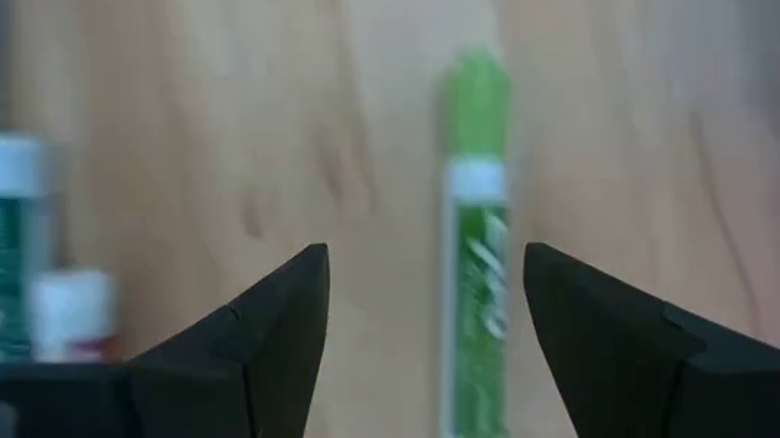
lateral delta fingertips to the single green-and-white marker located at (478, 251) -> I'd say 1.5 centimetres right.
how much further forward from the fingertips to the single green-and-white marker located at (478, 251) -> Approximately 1.7 centimetres.
